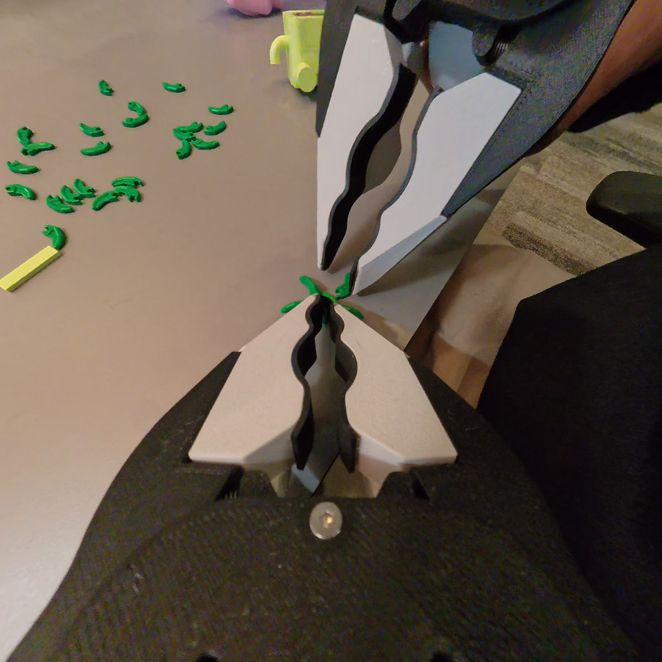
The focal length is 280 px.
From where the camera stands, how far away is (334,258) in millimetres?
178

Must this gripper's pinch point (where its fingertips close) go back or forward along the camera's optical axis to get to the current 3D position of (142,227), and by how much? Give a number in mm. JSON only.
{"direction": "forward", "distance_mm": 24}

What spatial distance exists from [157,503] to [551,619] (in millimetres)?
69

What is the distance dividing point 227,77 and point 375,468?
13.18 inches

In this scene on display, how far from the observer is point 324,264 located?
0.16 m

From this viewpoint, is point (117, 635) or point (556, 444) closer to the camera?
point (117, 635)

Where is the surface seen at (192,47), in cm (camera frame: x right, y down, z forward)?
(-13.2, -27.0, 26.5)

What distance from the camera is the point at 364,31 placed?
0.10 meters

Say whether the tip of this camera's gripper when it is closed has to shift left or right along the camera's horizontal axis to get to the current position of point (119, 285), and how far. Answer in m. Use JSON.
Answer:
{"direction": "left", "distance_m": 0.122}

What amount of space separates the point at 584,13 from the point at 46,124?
319mm

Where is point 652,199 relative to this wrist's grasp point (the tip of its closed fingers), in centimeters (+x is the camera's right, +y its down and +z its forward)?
(29.5, -10.6, 10.2)

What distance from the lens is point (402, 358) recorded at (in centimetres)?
9.5

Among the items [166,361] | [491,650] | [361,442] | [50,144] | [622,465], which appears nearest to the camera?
[491,650]

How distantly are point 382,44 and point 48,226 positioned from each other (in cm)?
20.6

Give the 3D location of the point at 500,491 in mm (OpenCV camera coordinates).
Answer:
(36, 34, 58)

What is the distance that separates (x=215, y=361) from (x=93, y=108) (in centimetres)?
24.2

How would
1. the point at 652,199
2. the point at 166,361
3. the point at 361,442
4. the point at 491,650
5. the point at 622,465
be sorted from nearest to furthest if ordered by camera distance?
the point at 491,650
the point at 361,442
the point at 622,465
the point at 166,361
the point at 652,199

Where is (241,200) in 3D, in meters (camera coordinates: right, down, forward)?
(-0.062, -0.091, 0.192)

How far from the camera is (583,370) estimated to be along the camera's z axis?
134 mm

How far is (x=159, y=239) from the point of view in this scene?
17.4 cm

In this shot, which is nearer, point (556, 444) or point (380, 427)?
point (380, 427)

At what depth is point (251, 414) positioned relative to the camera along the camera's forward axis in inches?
2.93

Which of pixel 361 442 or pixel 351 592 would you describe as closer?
pixel 351 592

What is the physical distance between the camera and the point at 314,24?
211 mm

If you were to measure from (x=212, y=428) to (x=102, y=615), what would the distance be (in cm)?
3.5

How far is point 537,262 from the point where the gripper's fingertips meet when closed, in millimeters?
160

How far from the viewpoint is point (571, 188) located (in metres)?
1.24
